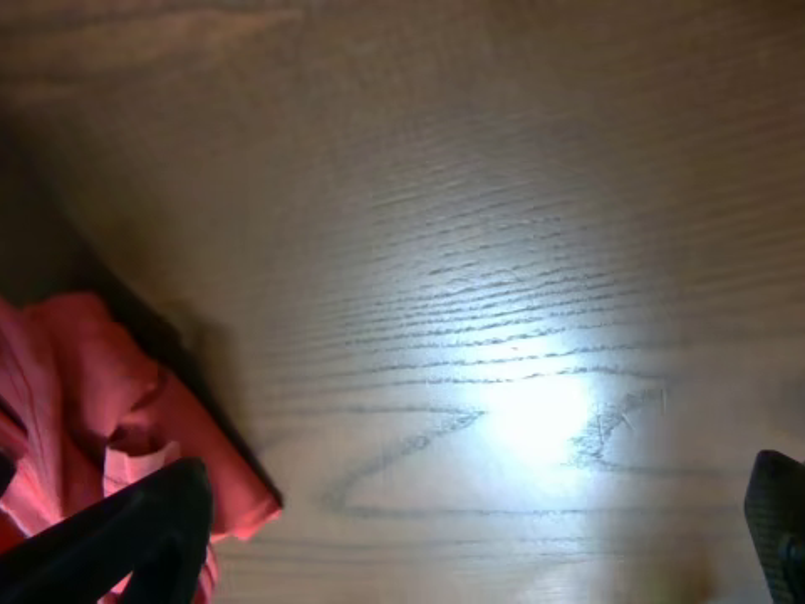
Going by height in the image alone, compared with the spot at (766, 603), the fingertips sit higher.
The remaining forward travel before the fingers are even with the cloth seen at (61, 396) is 12.3 cm.
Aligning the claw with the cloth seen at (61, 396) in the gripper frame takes 18.1 cm left and 6.5 cm down.
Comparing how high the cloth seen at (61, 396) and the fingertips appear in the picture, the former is higher.
